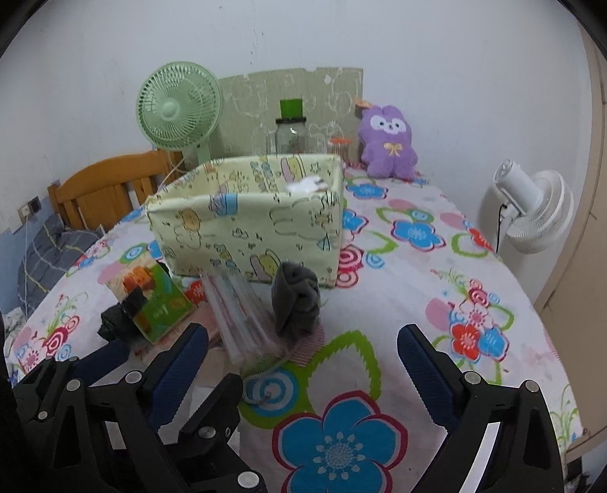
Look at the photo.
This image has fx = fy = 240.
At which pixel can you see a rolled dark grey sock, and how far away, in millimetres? x=297, y=299, 167 mm
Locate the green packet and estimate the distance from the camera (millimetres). x=159, y=299, 182 mm
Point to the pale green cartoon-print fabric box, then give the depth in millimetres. x=249, y=224, 208 mm
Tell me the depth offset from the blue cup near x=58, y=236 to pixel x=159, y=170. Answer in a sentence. I can't see the blue cup here.
